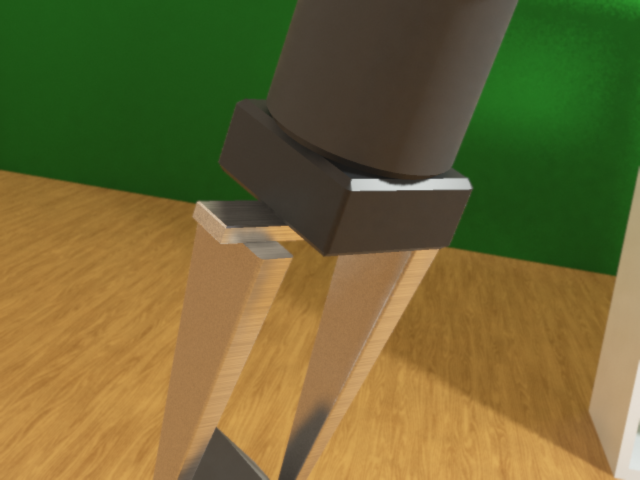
Prompt: the depth at pixel (443, 174)? Reply in plain English.
Response: About 0.35 m.

Prompt: Tell me the distance from the viewpoint to pixel (495, 81). Reply in plain English.
Response: Around 3.08 m.

Prompt: Which has more distance from the camera: pixel (228, 192) or pixel (423, 214)? Reply in plain English.
Response: The more distant is pixel (228, 192).

Prompt: What is the distance between the camera and pixel (262, 269)? Reply in plain English.
Response: Looks like 0.33 m.

Prompt: From the camera, how far is pixel (89, 155)? Reply in plain English.
Response: Maybe 3.24 m.

Prompt: Guess how far pixel (208, 119) is from the lens. Reply in plain English.
Response: Pixel (208, 119) sits about 3.19 m away.

